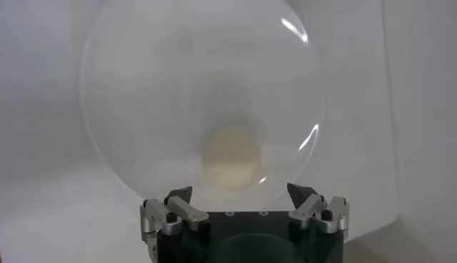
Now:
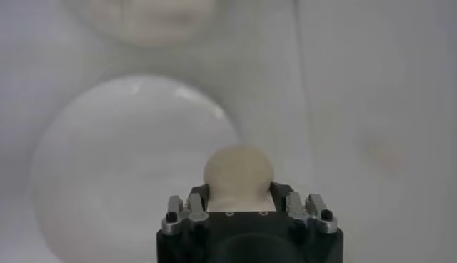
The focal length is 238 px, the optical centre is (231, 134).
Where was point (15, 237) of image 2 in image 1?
[75, 160]
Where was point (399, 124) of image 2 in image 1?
out of view
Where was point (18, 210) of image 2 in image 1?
[75, 129]
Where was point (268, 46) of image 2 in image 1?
out of view
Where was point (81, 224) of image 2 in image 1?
[144, 150]
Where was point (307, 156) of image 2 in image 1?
[382, 91]
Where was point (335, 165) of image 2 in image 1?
[424, 96]
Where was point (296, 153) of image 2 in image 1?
[371, 86]
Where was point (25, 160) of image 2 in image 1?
[77, 70]
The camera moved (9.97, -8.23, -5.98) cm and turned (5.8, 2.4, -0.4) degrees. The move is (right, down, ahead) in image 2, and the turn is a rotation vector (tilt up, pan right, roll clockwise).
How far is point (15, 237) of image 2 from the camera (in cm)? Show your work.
Match in image 1: (75, 160)
Lens distortion: small
Without the rotation = (75, 160) rotated by (-5.8, -2.4, 0.4) degrees = (57, 185)
Shift in y = 185 − 237 = -52 px
Pixels from centre = 185 − 134 = 51 px
Depth = (focal length × move down − pixels from centre × move ahead) / shift = (238 × (-8.23) − 51 × (-5.98)) / (-52) = (-1958.74 − (-304.98)) / (-52) = -1653.76 / (-52) = 31.8 cm
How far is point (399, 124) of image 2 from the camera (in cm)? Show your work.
Match in image 1: out of view, so can't triangulate
Depth by eye ≈ 36.0 cm
